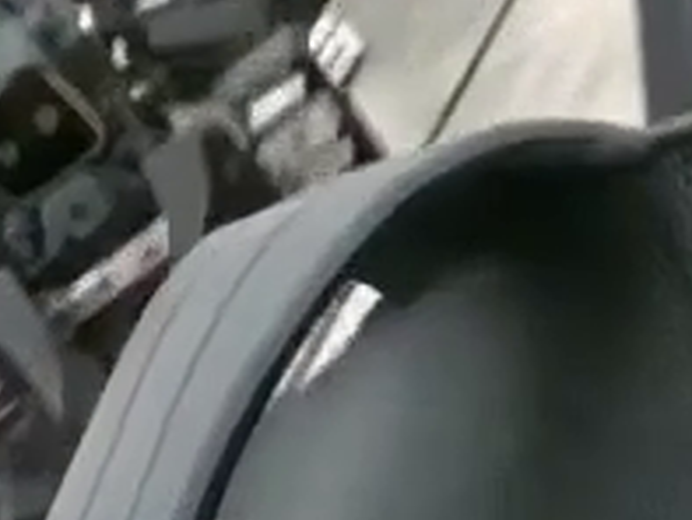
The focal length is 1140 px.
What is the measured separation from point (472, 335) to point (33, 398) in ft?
0.855

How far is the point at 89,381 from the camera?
0.376 meters

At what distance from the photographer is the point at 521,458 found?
0.155m

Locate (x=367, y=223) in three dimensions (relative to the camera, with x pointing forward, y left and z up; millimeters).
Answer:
(123, -1, 4)

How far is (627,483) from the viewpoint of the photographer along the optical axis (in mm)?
146

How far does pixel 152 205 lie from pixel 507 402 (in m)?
0.251

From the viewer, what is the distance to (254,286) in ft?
0.405

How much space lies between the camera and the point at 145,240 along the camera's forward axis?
0.390m

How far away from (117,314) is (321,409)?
239 mm

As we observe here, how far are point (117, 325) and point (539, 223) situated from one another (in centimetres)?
25.5

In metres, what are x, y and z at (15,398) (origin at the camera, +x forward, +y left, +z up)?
(0.391, 0.117, -0.049)

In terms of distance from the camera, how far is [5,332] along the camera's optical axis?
373mm

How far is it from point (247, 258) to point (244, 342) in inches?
0.68

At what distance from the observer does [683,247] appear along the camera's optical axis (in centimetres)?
14.7

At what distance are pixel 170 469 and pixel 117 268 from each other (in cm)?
28.8

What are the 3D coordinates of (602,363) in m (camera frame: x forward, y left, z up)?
(0.153, -0.031, -0.013)

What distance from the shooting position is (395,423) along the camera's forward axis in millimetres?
161

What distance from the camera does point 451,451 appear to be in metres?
0.159
